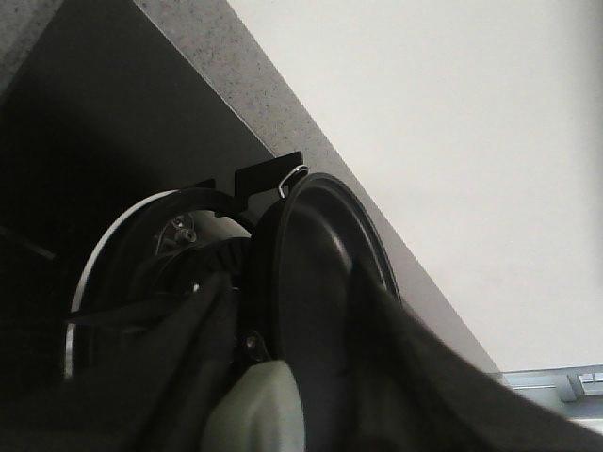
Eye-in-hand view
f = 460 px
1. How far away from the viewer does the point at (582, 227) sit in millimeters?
approximately 604 millimeters
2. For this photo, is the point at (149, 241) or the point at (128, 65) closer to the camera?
the point at (149, 241)
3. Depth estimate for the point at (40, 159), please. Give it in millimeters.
approximately 207 millimeters
